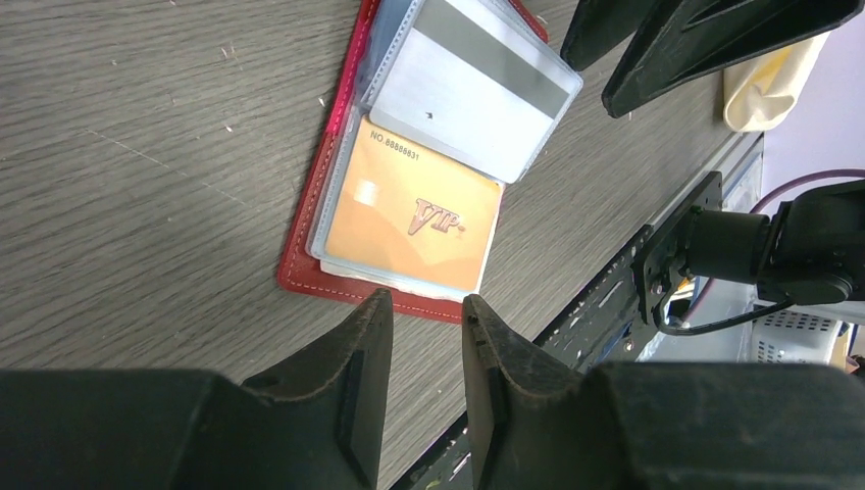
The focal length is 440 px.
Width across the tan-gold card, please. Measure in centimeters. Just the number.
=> 5.2
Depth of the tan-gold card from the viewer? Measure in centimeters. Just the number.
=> 18.2
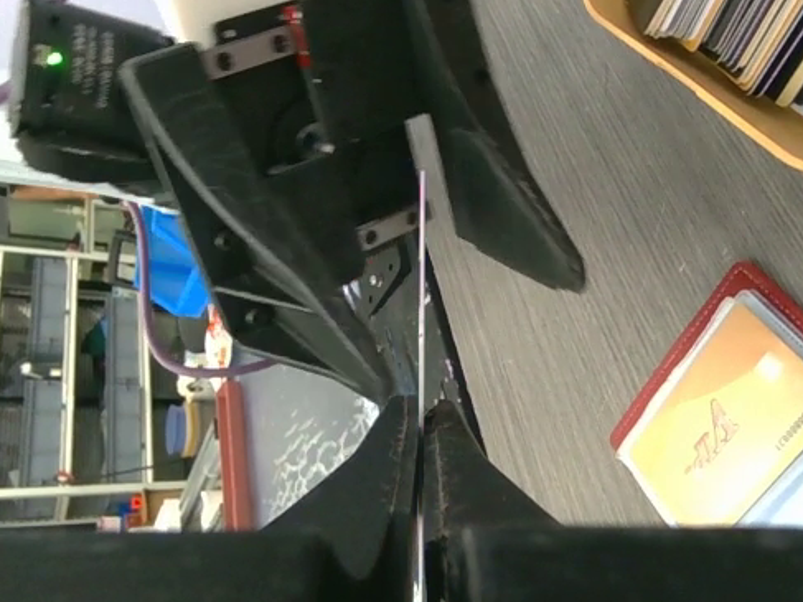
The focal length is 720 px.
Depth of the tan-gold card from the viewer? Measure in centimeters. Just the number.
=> 26.7
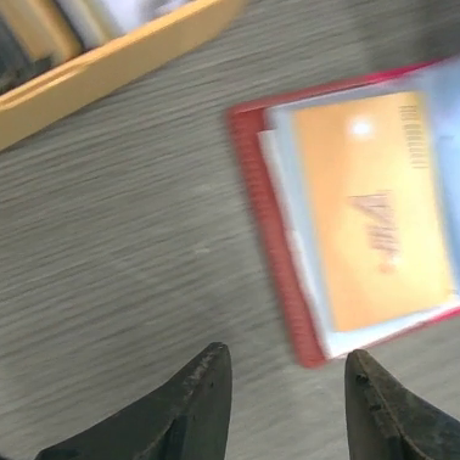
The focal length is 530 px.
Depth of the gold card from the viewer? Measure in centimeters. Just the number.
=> 20.1
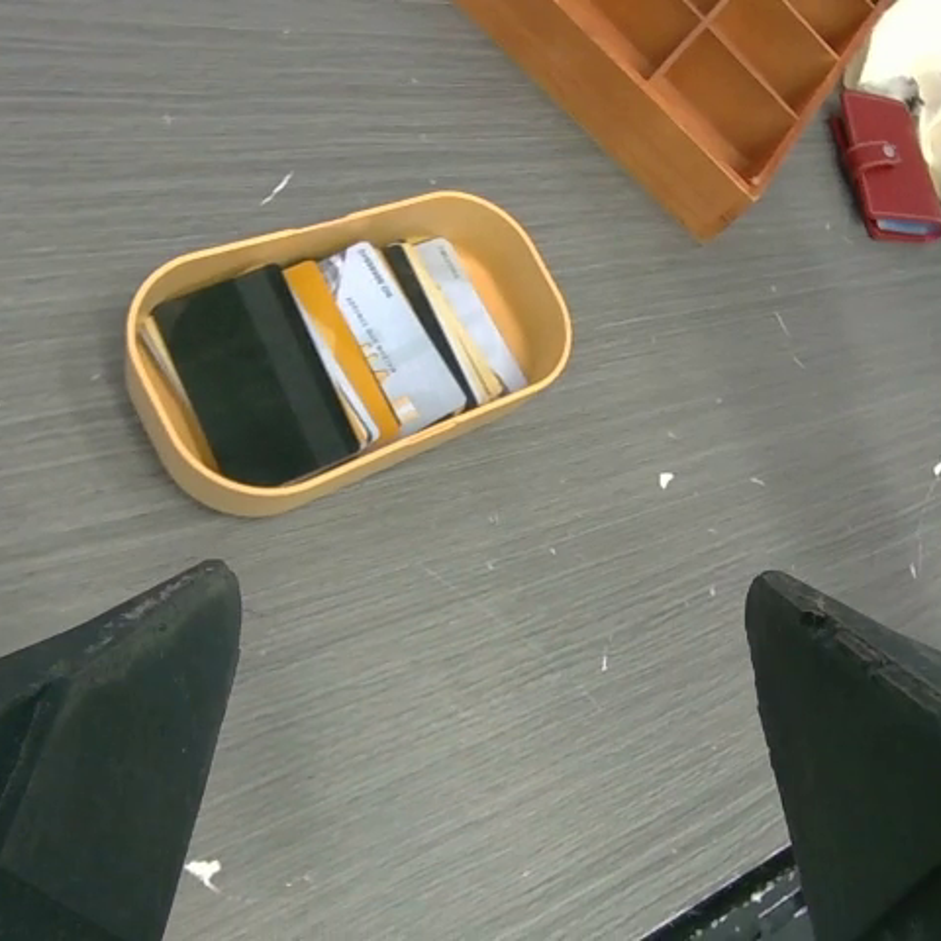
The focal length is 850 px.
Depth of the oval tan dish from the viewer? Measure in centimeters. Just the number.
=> 39.8
